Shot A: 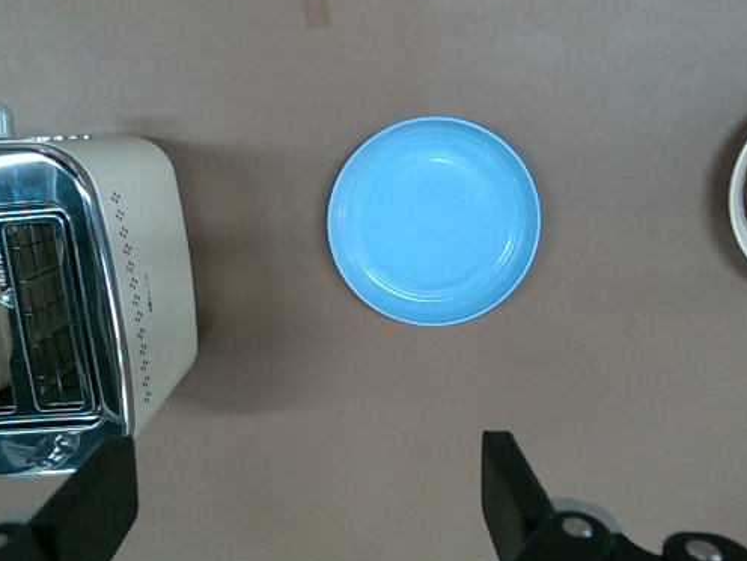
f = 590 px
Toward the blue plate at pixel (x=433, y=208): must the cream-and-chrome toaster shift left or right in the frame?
right
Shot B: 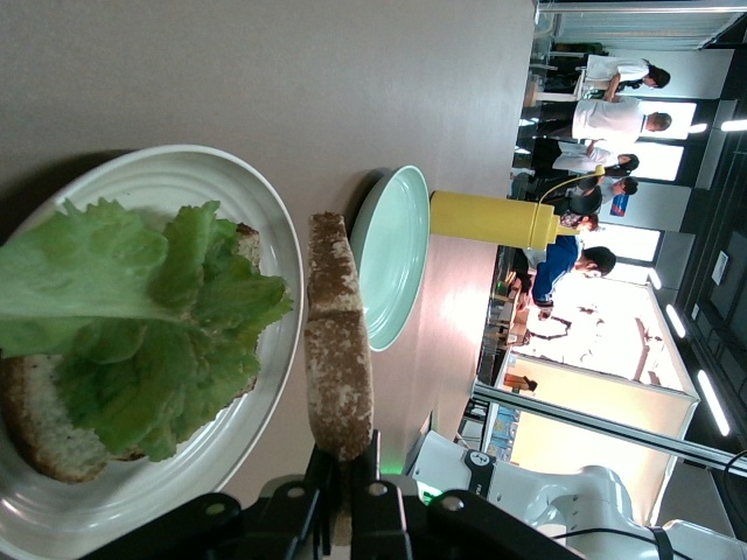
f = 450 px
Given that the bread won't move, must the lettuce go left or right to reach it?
right
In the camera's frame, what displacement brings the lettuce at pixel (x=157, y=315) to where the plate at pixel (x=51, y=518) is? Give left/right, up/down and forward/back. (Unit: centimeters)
left 5.1 centimeters, then down 8.5 centimeters, then forward 1.5 centimeters
